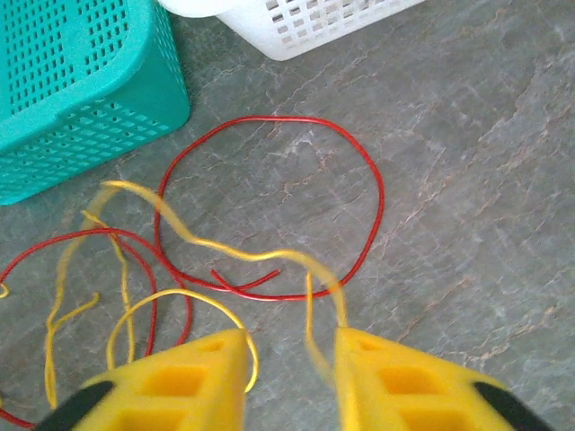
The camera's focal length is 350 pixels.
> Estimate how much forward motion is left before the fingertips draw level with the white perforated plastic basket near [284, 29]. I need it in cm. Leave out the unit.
17.4
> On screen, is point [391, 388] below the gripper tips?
yep
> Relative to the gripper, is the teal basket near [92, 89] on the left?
yep
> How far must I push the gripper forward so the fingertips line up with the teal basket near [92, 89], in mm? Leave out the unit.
111
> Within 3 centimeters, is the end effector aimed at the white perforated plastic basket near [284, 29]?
nope
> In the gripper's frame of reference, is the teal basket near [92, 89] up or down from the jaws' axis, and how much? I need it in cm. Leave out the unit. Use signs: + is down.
-5.2
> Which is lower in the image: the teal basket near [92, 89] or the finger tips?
the finger tips
